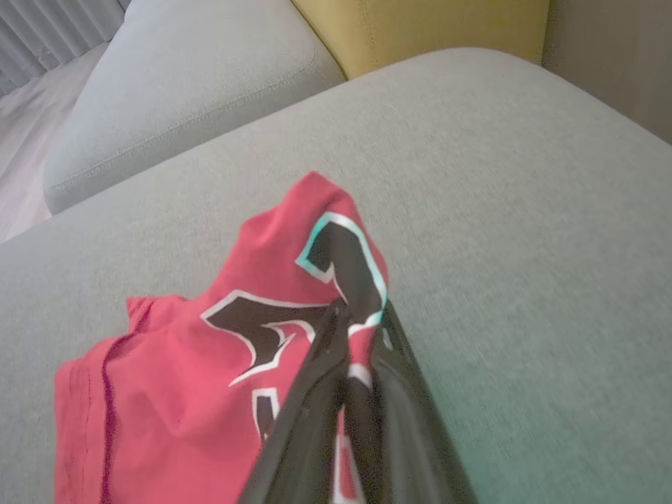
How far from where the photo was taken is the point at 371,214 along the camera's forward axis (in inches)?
9.46

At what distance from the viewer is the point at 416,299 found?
0.191 metres

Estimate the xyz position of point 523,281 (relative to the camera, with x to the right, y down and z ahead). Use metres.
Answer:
(0.103, 0.016, 0.182)

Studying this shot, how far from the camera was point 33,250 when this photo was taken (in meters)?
0.358

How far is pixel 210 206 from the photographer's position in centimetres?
30.2

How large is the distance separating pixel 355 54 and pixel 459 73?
238mm

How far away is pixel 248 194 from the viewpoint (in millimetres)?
296

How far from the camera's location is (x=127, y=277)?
10.69 inches

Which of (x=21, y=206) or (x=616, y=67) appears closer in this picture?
(x=616, y=67)

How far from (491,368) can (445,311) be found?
0.123 feet

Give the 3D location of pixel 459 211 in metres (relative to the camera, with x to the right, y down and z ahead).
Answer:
(0.080, -0.027, 0.223)

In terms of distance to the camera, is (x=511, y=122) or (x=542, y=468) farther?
(x=511, y=122)

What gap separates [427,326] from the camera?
181mm

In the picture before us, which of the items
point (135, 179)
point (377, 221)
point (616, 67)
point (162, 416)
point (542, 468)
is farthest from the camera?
point (616, 67)

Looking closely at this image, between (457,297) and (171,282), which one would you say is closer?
(457,297)

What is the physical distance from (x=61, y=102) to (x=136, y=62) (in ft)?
6.807

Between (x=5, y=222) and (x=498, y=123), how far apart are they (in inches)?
71.66

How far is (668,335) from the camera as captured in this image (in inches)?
5.81

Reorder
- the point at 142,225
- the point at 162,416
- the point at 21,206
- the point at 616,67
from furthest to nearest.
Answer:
the point at 21,206
the point at 616,67
the point at 142,225
the point at 162,416

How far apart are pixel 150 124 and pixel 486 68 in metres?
0.497

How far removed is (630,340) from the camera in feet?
0.494

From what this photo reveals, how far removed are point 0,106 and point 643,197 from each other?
4.139m

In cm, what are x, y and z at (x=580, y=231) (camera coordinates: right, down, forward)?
(14.1, -1.2, 19.1)
